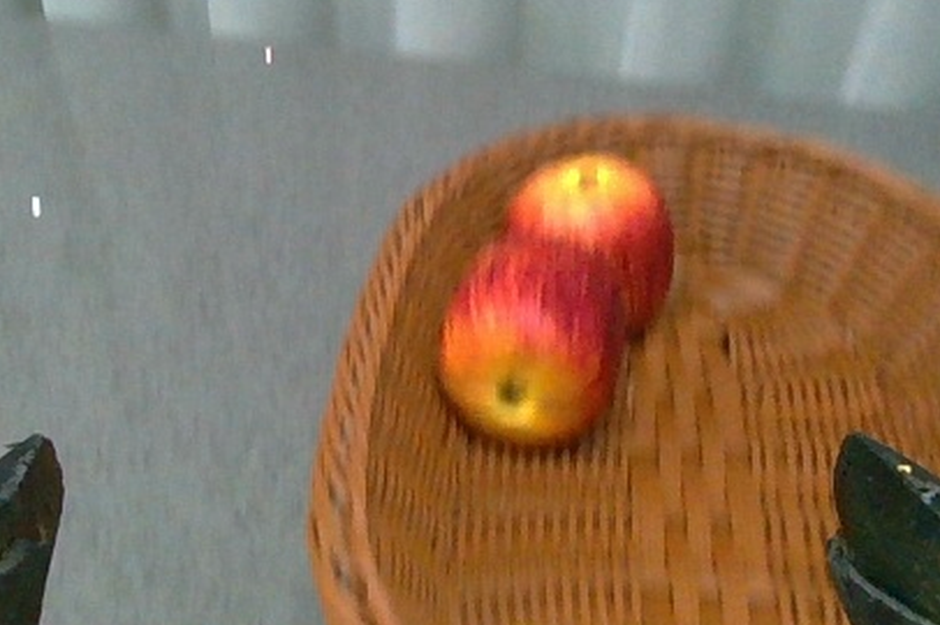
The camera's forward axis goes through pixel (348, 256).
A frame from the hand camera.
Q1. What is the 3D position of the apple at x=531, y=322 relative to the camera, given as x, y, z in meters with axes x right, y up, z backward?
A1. (0.059, -0.021, -0.302)

